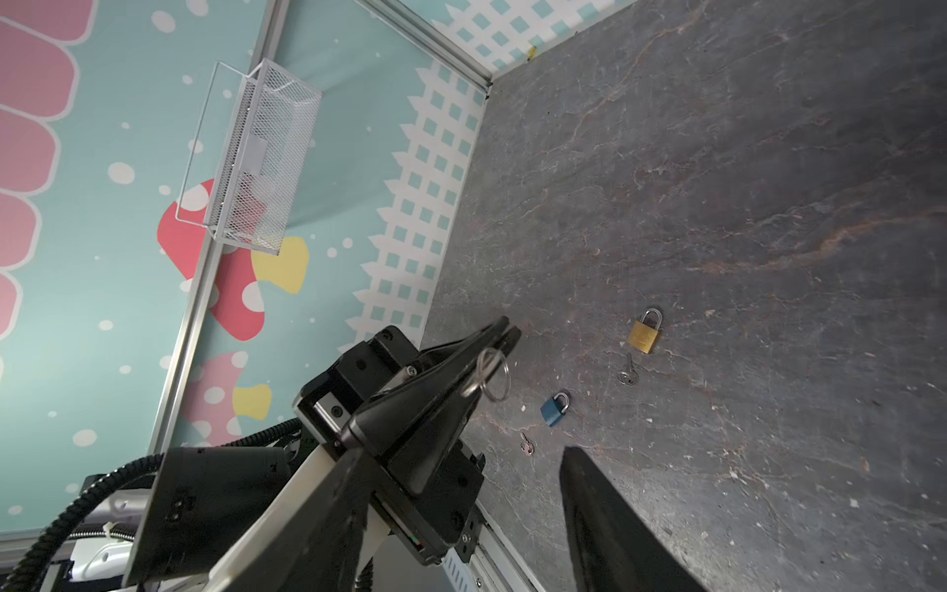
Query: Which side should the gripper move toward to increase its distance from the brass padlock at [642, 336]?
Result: left
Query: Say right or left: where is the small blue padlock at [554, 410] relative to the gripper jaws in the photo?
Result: right
